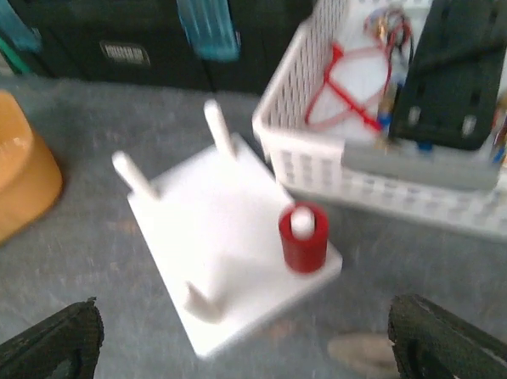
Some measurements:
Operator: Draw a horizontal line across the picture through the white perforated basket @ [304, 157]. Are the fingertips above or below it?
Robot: Below
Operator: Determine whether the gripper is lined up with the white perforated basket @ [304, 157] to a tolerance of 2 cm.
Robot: No
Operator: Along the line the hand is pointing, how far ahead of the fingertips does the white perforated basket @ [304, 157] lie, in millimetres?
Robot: 149
